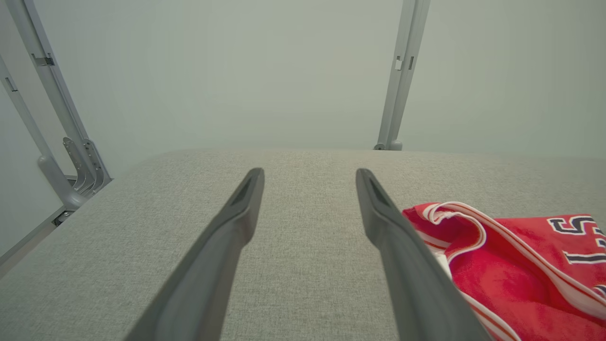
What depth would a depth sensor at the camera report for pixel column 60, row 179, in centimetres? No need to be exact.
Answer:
66
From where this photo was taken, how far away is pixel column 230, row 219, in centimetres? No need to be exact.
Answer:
7
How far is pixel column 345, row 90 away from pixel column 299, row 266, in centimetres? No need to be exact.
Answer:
56
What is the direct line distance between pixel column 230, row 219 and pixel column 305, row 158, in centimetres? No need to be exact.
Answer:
33
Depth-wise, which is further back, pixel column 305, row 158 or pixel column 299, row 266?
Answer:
pixel column 305, row 158
